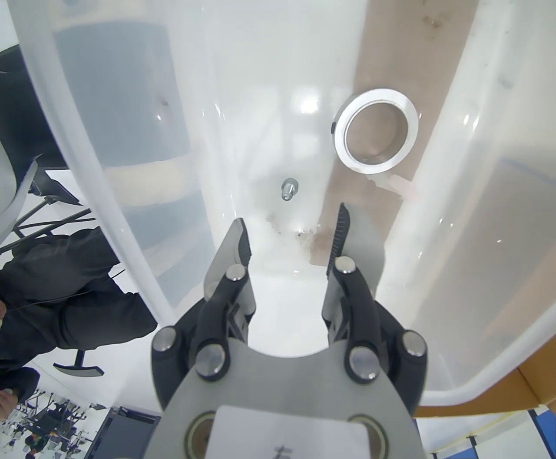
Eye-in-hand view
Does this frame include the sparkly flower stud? no
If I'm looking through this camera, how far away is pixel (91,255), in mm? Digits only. 563
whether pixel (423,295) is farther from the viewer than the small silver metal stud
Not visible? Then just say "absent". yes
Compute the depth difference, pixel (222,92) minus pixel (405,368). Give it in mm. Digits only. 66
